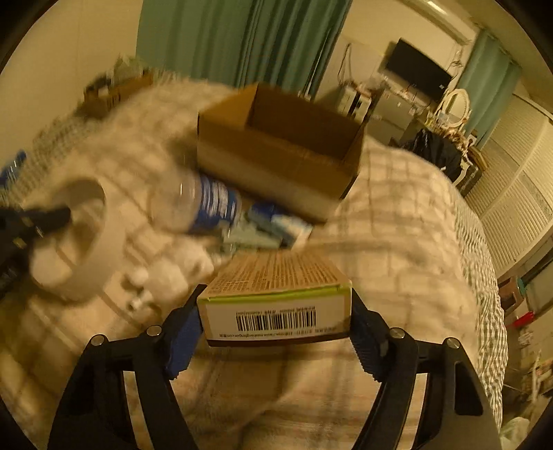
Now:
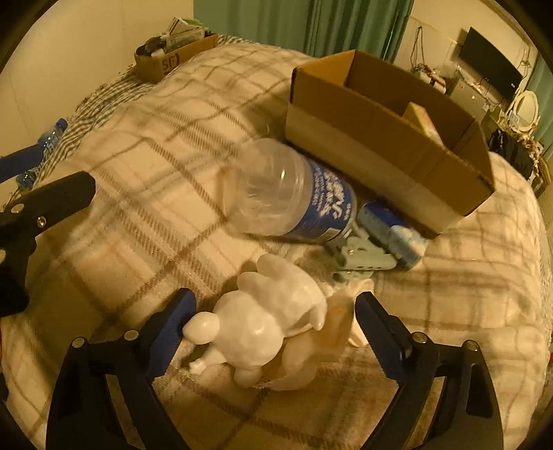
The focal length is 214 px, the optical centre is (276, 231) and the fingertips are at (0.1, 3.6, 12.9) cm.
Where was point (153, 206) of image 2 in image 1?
[108, 215]
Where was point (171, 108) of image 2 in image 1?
[115, 148]
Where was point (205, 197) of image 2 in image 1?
[139, 209]
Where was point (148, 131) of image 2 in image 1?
[99, 167]
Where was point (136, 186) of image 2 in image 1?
[96, 204]
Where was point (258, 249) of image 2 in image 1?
[172, 238]
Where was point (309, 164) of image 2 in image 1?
[200, 183]
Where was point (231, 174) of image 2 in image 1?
[156, 193]
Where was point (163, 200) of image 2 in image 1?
[114, 211]
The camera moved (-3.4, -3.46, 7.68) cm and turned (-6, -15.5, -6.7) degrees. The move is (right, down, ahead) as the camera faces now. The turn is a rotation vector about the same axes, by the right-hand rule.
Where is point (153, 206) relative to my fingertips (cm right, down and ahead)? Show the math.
In image 1: (108, 215)
Lens distortion: too large to triangulate
Estimated depth: about 11.4 cm
Right of the camera: about -7.5 cm
Down from the camera: about -1.5 cm
From the fingertips = (right, down, depth) - fingertips = (-7.5, -1.5, 11.4) - (0.1, 3.6, 12.9) = (-7.6, -5.1, -1.5) cm
Between the fingers? no
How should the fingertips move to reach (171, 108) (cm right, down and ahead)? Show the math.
In image 1: (115, 148)
Lens distortion: too large to triangulate
Estimated depth: about 17.0 cm
Right of the camera: about -10.5 cm
Down from the camera: about -12.4 cm
From the fingertips = (right, down, depth) - fingertips = (-10.5, -12.4, 17.0) - (0.1, 3.6, 12.9) = (-10.6, -16.0, 4.1) cm
Between the fingers? no
